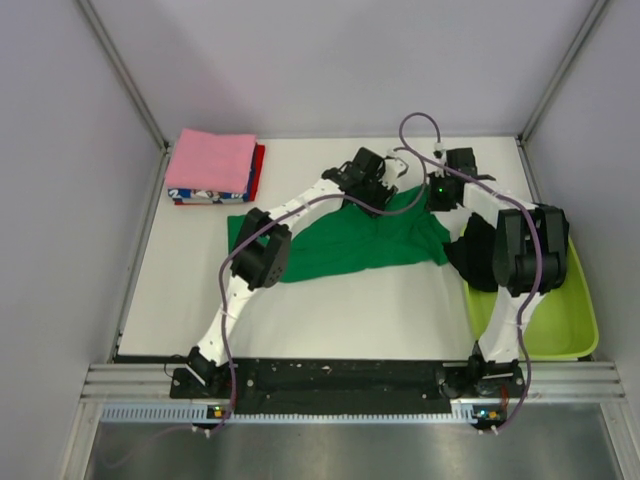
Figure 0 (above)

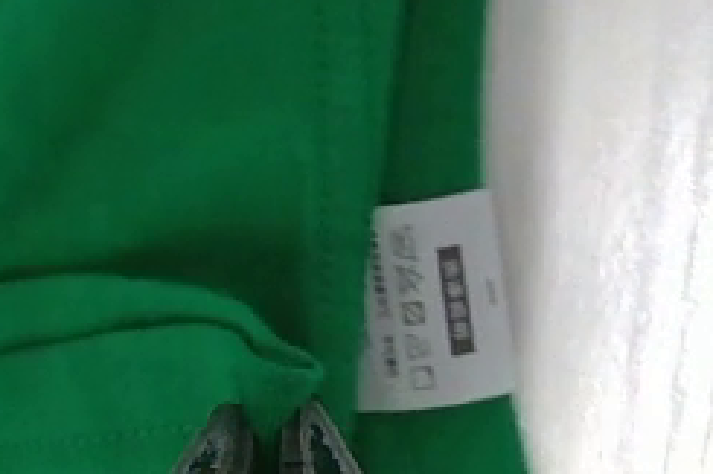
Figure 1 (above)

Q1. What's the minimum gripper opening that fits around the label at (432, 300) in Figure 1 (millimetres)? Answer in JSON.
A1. {"answer_mm": 21}

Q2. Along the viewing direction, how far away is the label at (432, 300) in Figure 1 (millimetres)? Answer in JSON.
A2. {"answer_mm": 159}

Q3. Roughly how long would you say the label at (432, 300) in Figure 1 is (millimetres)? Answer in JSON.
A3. {"answer_mm": 30}

